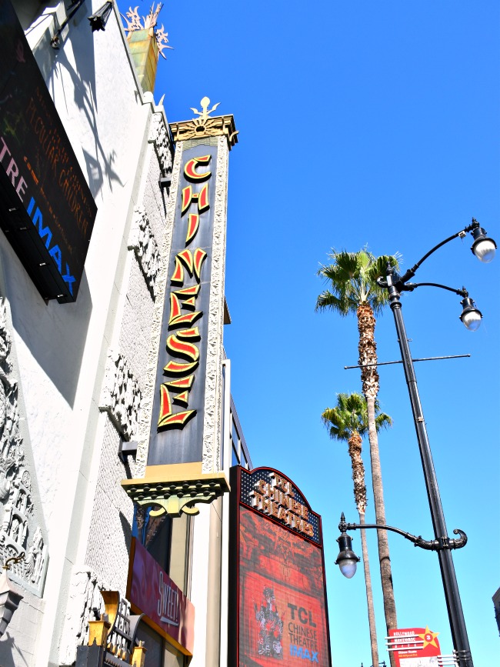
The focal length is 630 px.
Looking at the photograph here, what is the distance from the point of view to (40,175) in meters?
8.92

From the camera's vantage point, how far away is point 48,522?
28.2 ft

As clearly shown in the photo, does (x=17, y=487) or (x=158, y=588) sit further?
(x=158, y=588)

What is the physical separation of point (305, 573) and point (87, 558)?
14733 mm

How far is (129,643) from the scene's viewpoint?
9.39 metres

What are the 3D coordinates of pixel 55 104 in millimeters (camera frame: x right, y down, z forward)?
(-3157, -3726, 10234)

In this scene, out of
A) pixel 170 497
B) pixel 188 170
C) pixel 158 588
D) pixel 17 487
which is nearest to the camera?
pixel 17 487

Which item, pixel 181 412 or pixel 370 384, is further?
pixel 370 384

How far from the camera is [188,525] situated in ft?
56.0

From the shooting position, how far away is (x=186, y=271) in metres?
13.3

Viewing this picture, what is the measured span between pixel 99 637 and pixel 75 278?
5200 millimetres

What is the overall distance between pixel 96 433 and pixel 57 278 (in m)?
2.76

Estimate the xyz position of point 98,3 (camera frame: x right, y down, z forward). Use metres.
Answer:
(-3.06, -6.65, 12.68)

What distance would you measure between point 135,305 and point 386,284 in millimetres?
5305

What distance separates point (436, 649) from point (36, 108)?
8767mm

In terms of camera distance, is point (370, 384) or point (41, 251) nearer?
point (41, 251)

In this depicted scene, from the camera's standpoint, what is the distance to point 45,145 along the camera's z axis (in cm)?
914

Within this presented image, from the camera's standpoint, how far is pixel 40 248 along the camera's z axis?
870 cm

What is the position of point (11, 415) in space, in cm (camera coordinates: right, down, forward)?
(-294, 102, 777)

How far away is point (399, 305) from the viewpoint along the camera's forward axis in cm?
1079

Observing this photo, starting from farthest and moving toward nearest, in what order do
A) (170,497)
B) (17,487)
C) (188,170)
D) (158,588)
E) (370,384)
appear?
(370,384), (188,170), (158,588), (170,497), (17,487)

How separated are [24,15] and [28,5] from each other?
242 mm

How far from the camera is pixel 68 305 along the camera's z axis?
34.0ft
